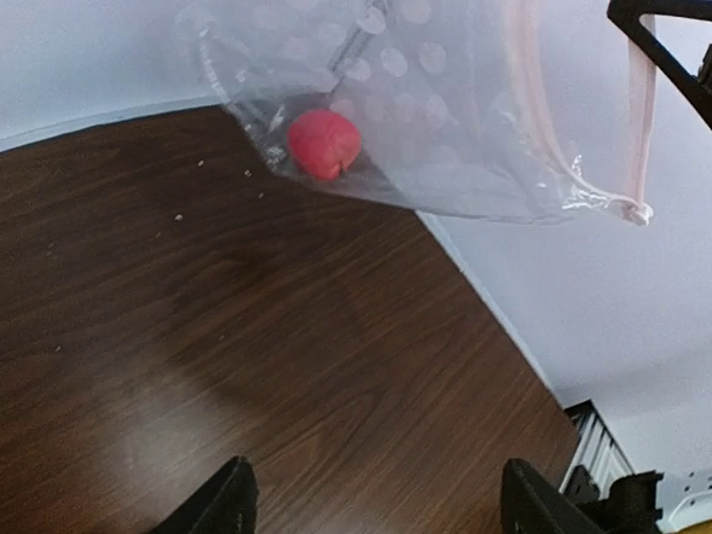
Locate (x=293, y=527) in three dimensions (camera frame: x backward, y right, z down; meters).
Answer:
(-0.290, -0.055, 0.217)

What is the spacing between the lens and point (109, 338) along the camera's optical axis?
0.975 feet

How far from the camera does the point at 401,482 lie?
360 mm

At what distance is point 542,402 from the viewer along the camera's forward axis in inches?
20.61

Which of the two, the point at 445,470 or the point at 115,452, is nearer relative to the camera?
the point at 115,452

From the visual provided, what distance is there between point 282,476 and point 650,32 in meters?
0.395

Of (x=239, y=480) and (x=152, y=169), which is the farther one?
(x=152, y=169)

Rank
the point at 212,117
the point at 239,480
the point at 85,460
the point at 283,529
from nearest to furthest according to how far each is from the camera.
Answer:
the point at 239,480 → the point at 85,460 → the point at 283,529 → the point at 212,117

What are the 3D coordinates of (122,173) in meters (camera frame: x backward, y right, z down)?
(-0.382, -0.252, -0.101)

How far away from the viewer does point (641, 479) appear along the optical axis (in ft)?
1.112

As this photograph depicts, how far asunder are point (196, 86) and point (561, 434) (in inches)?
28.07

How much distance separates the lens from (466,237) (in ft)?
2.015

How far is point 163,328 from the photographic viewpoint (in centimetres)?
32.8

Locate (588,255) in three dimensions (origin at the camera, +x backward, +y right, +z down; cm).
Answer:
(-49.9, 32.0, -1.7)

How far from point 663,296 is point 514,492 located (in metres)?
0.528

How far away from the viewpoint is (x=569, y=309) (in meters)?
0.541

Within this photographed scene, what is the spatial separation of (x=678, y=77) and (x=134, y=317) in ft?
1.354

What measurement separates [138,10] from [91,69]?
0.084 metres

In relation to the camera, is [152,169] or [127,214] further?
[152,169]

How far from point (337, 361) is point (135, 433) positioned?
20.6cm

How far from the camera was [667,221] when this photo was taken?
0.412 m

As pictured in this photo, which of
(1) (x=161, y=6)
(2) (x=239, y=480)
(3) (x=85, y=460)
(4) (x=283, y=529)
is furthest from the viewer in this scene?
(1) (x=161, y=6)

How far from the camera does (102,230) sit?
34.0cm
